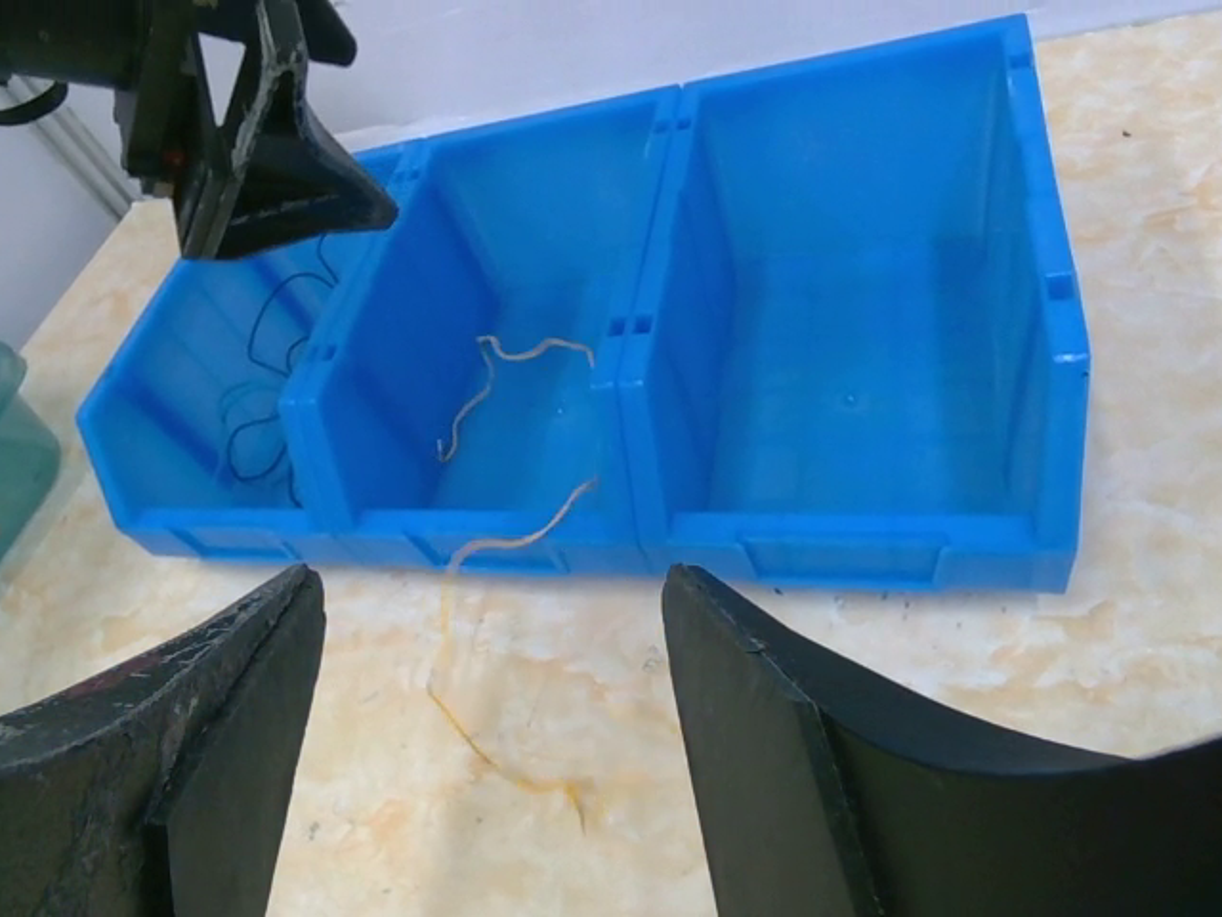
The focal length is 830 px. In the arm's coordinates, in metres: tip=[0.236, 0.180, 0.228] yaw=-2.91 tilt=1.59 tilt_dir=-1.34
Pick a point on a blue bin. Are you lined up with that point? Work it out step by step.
Blue bin: pixel (858, 354)
Where the gripper would land if lowered vertically: (717, 887)
Gap right in the picture ≈ 0.111 m
Gap up in the picture ≈ 0.236 m
Picture right, in the arm's axes = (cos(yaw), sin(yaw)) = (cos(-2.91), sin(-2.91)) = (-0.973, -0.230)
Picture up, in the arm's axes = (-sin(yaw), cos(yaw)) = (0.230, -0.973)
Move = gap right × picture right + gap up × picture up = 0.111 × (-0.973, -0.230) + 0.236 × (0.230, -0.973) = (-0.054, -0.255) m
Goal = tip + move = (0.236, 0.180) + (-0.054, -0.255) = (0.182, -0.075) m
Distance to move = √((-0.054)² + (-0.255)²) = 0.261 m
Lined up (within 0.02 m)? 0.261 ≥ 0.02, so no
